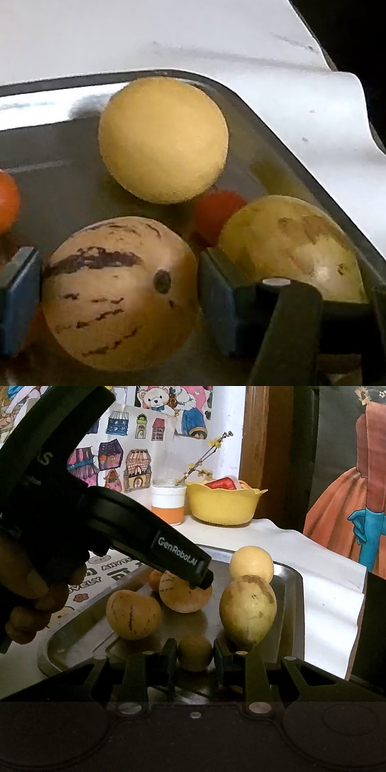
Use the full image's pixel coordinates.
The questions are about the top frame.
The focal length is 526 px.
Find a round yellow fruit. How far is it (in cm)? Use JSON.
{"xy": [162, 140], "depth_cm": 21.9}
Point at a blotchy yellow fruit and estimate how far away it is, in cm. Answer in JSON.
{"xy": [288, 249], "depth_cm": 16.5}
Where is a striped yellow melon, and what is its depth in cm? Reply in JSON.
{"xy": [120, 292], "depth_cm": 13.7}
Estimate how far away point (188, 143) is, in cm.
21.9
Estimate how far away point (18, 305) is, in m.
0.12
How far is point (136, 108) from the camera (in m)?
0.23
